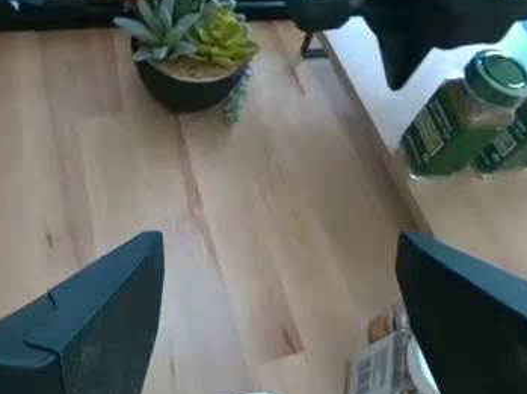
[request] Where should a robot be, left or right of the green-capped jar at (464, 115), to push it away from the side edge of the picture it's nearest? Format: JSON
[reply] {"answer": "right"}
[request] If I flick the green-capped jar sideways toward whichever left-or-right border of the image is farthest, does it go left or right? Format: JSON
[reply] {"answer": "left"}
